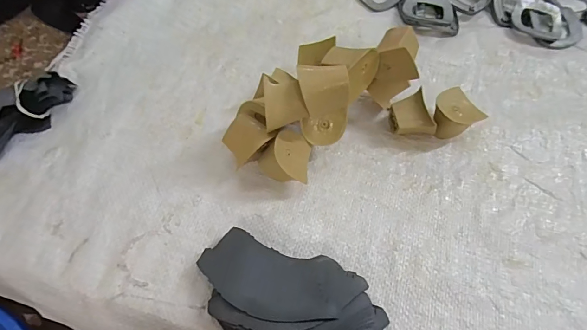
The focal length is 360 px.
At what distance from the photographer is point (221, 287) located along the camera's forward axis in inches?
10.93

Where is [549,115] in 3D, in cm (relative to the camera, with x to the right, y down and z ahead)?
(27.6, -5.4, 39.2)

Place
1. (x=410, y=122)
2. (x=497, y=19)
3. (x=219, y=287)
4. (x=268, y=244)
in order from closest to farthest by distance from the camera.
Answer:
(x=219, y=287) → (x=268, y=244) → (x=410, y=122) → (x=497, y=19)

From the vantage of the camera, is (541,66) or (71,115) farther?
(541,66)

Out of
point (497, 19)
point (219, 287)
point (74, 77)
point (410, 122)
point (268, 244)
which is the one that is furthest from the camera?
point (497, 19)

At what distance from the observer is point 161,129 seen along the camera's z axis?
37.7 centimetres

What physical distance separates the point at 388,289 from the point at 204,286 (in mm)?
154

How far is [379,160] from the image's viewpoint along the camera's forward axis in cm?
36.5

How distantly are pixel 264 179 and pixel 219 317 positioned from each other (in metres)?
0.131

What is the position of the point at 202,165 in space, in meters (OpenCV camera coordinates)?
(-0.091, 0.000, 0.358)

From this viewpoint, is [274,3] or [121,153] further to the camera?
[274,3]

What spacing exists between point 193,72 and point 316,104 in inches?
7.60

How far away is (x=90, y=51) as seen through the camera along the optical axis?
420 millimetres

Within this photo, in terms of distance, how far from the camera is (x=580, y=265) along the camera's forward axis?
0.317 m

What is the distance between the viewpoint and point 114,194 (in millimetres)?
336

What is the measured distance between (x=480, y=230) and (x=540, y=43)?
0.277 meters

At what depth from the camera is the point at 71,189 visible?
0.337 meters

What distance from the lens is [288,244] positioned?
1.048ft

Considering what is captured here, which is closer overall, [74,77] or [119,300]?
[119,300]

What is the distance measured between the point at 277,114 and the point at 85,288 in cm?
21.8

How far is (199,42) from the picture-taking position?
44.1 cm

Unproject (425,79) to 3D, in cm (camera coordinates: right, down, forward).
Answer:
(15.3, -10.0, 41.9)

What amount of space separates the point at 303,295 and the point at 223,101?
0.748ft
